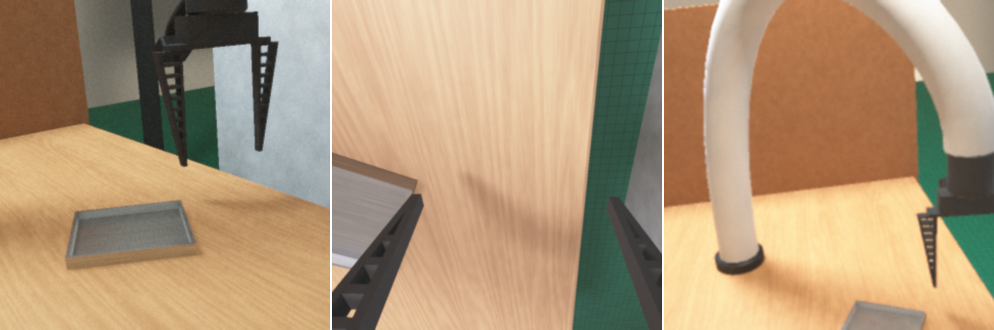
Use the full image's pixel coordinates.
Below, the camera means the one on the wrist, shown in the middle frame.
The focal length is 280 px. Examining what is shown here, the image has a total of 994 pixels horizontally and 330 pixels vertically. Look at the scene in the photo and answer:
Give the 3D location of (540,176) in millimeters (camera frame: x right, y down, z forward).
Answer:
(28, 8, 173)

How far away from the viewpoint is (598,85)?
0.83 m

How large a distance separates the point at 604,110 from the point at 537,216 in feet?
2.57

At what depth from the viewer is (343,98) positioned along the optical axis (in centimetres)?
15.5

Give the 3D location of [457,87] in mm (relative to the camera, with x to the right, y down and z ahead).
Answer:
(-20, -40, 145)

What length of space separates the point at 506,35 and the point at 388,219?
0.485 feet

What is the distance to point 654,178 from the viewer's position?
0.80m

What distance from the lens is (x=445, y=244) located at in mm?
220

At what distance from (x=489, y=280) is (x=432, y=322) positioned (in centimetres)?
10.3

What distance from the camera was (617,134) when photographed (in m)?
0.92

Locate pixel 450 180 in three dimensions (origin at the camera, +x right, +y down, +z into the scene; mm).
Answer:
(-30, 10, 181)

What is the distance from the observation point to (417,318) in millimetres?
293

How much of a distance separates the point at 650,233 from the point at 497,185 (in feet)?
2.83

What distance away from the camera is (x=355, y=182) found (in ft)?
0.61

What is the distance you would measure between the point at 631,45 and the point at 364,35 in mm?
812

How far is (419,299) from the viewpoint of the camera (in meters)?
0.27

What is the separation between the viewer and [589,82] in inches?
5.36
